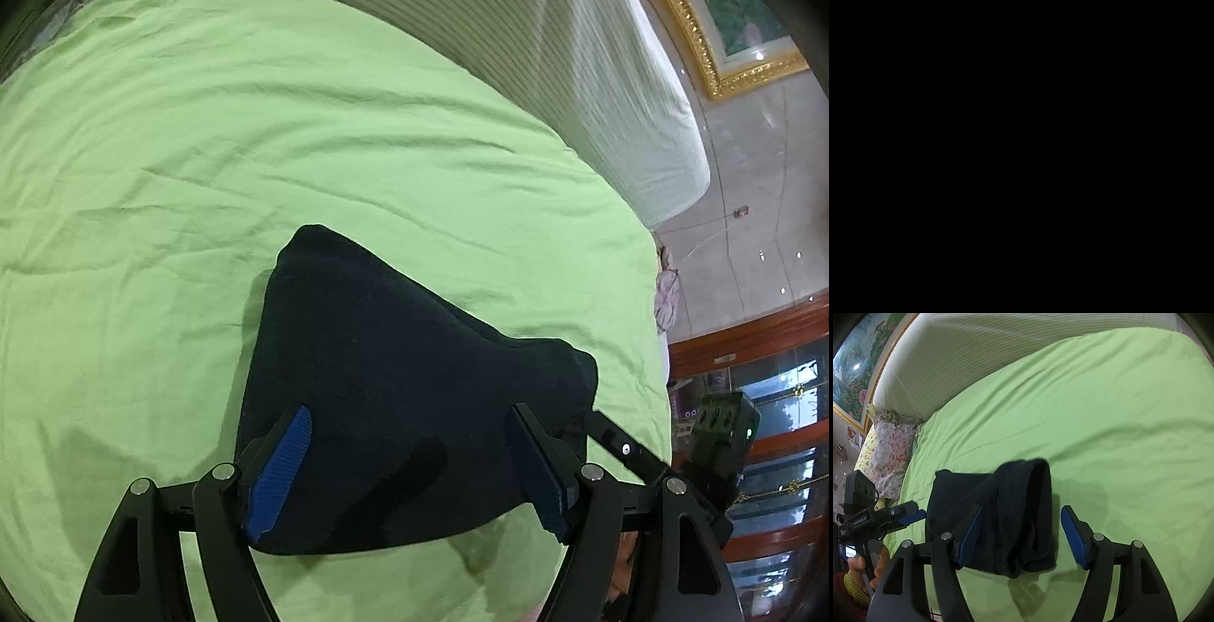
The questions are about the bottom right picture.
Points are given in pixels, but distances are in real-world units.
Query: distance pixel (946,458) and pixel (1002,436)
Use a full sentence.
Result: distance from pixel (946,458) to pixel (1002,436) is roughly 7.0 inches
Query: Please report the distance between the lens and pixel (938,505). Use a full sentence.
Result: Looking through the camera, pixel (938,505) is about 8.4 inches away.
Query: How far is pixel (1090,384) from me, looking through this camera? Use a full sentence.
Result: In this image, the depth of pixel (1090,384) is roughly 8.5 inches.
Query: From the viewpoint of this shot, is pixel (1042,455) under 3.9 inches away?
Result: Nope.
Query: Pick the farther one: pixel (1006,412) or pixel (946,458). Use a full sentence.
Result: Of pixel (1006,412) and pixel (946,458), the one farther from the camera is pixel (946,458).
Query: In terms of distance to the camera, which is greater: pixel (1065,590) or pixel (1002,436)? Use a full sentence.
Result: Given pixel (1065,590) and pixel (1002,436), the farther one from the lens is pixel (1002,436).
